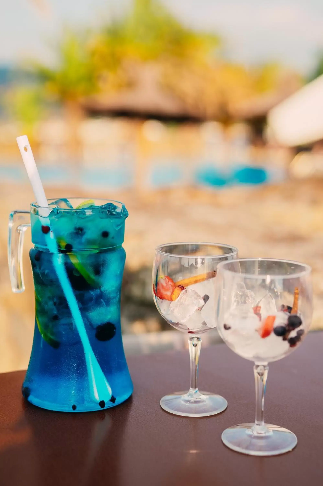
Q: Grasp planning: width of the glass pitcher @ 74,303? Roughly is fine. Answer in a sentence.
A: It's about 0.12 metres across.
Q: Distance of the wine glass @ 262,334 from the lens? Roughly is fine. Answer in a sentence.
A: The depth is 0.82 metres.
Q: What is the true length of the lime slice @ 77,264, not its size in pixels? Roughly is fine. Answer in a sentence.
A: I make the lime slice @ 77,264 about 0.07 metres.
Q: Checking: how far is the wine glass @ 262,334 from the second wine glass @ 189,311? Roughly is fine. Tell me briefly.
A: About 0.12 metres.
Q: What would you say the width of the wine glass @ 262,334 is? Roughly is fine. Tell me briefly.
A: 0.08 metres or so.
